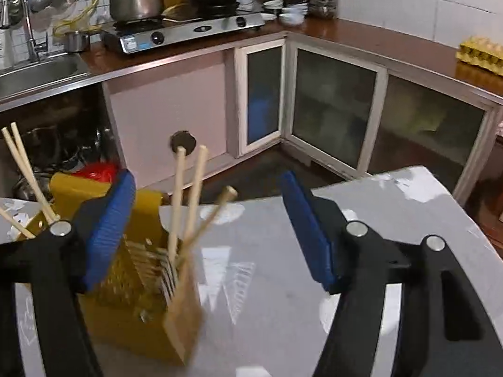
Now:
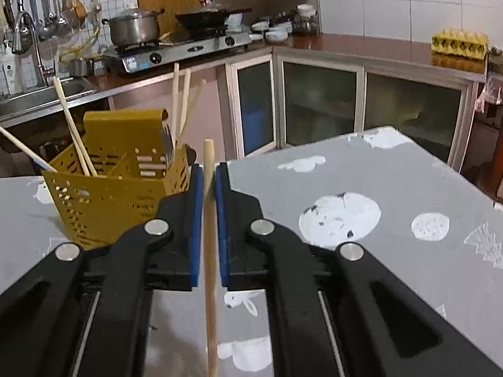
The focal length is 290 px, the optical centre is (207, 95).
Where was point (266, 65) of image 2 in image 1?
[278, 50]
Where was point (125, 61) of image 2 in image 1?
[123, 40]
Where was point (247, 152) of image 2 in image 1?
[250, 142]
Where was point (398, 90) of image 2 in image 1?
[418, 97]
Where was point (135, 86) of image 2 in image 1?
[132, 70]
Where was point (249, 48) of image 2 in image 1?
[261, 31]
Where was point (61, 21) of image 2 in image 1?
out of view
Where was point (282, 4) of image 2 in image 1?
out of view
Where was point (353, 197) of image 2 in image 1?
hidden
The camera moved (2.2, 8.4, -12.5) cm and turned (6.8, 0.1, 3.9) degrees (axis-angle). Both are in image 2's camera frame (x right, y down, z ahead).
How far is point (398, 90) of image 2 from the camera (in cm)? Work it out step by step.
Match in image 1: (418, 97)
Lens distortion: too large to triangulate
Depth by eye ~ 104.1 cm
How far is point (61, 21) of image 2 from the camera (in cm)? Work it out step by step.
Match in image 1: out of view, so can't triangulate
Depth by eye ~ 134.4 cm
